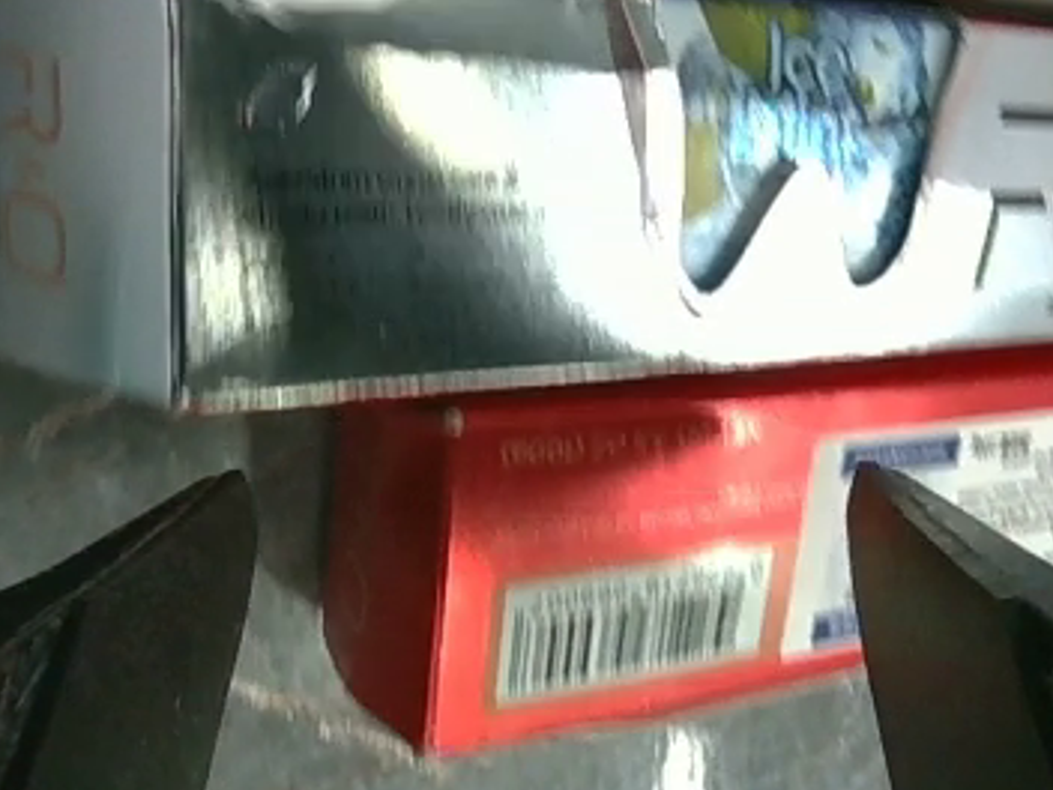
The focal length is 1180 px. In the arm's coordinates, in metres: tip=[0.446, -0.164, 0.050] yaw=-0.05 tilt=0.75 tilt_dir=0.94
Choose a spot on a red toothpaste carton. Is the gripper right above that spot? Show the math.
Red toothpaste carton: pixel (587, 558)
Where the gripper would land: (548, 500)
Gap right in the image ≈ 0.005 m
Gap up in the image ≈ -0.009 m
Image right, in the arm's axes = (cos(yaw), sin(yaw)) = (cos(-0.05), sin(-0.05)) = (0.999, -0.050)
Image up, in the arm's axes = (-sin(yaw), cos(yaw)) = (0.050, 0.999)
Move = gap right × image right + gap up × image up = 0.005 × (0.999, -0.050) + (-0.009) × (0.050, 0.999) = (0.005, -0.009) m
Goal = tip + move = (0.446, -0.164) + (0.005, -0.009) = (0.451, -0.173) m
Length of the move = √(0.005² + (-0.009)²) = 0.010 m
Lined up (within 0.02 m)? 0.010 < 0.02, so yes
